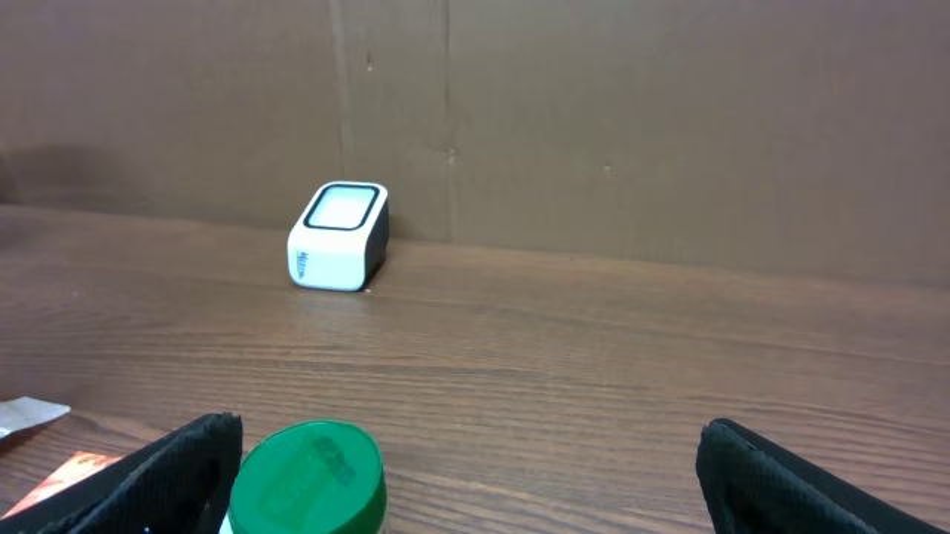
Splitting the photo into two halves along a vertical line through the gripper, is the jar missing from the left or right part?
right
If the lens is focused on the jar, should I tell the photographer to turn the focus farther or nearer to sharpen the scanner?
farther
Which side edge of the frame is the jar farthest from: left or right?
right
